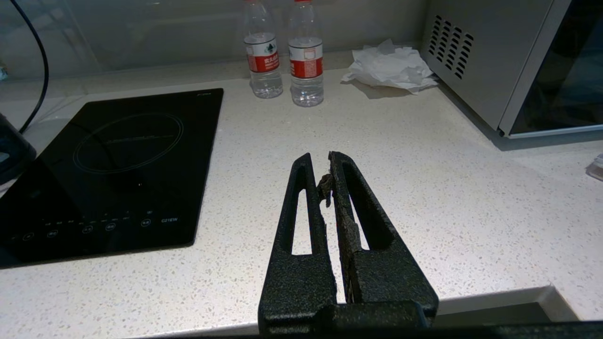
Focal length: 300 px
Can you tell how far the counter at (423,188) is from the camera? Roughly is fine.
17 in.

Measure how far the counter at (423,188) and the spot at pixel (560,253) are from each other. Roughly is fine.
Around 6 in, point to point.

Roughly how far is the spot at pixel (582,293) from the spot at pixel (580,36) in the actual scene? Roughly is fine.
That's roughly 12 in.

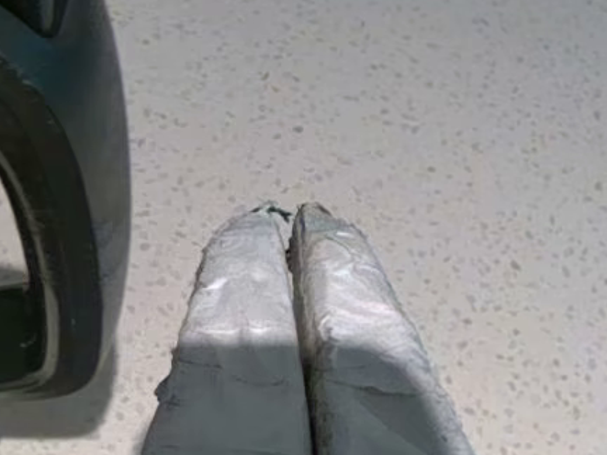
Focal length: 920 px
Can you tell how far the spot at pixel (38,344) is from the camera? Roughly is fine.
8 in.

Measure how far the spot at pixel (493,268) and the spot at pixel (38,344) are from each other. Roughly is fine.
Around 9 in, point to point.

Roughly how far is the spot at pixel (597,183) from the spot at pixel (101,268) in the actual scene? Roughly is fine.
That's roughly 12 in.

